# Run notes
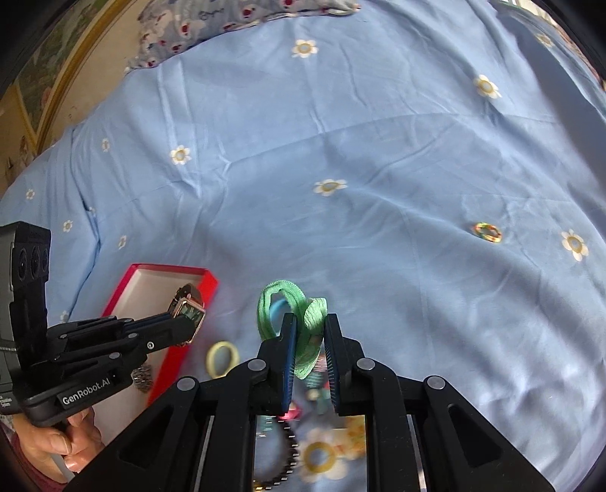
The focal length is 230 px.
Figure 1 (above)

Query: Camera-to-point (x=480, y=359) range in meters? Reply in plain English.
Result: In camera coordinates, point (x=480, y=359) has a depth of 0.119 metres.
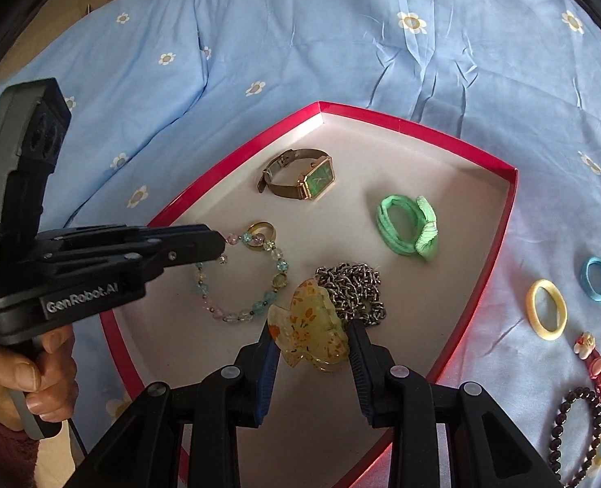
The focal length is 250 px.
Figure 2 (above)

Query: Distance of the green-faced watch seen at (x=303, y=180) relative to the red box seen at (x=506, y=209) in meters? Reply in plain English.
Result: The 3D distance between the red box seen at (x=506, y=209) and the green-faced watch seen at (x=303, y=180) comes to 0.143 metres.
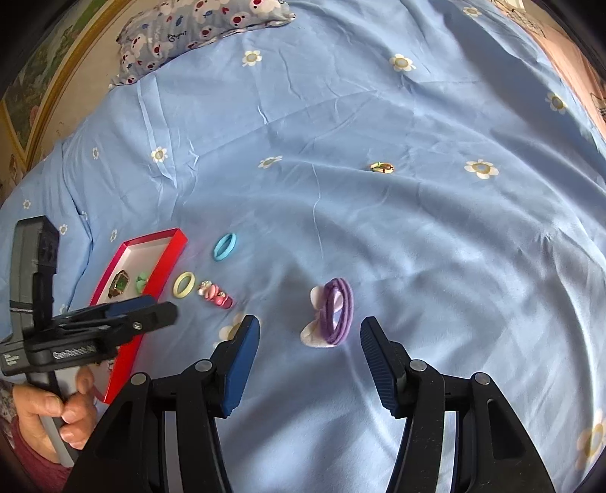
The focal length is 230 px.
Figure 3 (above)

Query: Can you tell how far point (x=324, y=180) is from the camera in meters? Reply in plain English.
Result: Relative to the camera, point (x=324, y=180) sits at a depth of 0.279 metres.
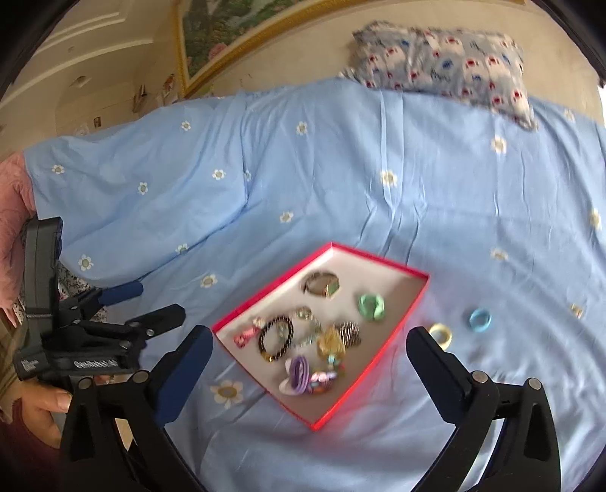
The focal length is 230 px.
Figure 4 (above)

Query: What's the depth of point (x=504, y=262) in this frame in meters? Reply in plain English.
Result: The camera depth at point (x=504, y=262) is 0.332 metres.
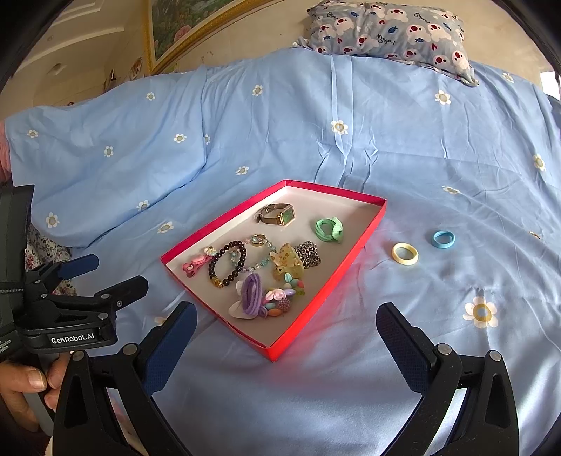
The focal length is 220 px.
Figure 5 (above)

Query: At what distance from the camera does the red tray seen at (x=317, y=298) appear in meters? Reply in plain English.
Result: Seen from the camera, the red tray seen at (x=317, y=298) lies at a depth of 0.187 metres.
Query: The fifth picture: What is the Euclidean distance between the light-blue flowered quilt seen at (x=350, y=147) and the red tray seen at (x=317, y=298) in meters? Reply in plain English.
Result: As the crow flies, the light-blue flowered quilt seen at (x=350, y=147) to the red tray seen at (x=317, y=298) is 0.451 metres.
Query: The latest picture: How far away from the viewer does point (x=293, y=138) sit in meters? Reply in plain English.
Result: The z-distance from the camera to point (x=293, y=138) is 0.575 metres.
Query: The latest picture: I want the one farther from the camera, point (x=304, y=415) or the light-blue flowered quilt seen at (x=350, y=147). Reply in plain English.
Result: Ranking point (x=304, y=415) and the light-blue flowered quilt seen at (x=350, y=147) by depth, the farther comes out as the light-blue flowered quilt seen at (x=350, y=147).
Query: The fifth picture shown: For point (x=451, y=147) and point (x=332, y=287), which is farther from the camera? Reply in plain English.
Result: Of point (x=451, y=147) and point (x=332, y=287), the camera is farther from point (x=451, y=147).
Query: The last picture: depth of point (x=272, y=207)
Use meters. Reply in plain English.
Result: The range from the camera to point (x=272, y=207) is 0.381 metres.
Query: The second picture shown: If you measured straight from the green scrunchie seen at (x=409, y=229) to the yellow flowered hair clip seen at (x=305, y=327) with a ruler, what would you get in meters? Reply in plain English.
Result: The vector from the green scrunchie seen at (x=409, y=229) to the yellow flowered hair clip seen at (x=305, y=327) has a length of 0.089 metres.
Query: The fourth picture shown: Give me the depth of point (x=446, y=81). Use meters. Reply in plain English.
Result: The camera sees point (x=446, y=81) at a depth of 0.383 metres.
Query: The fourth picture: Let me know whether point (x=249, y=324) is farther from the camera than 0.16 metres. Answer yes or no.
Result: yes
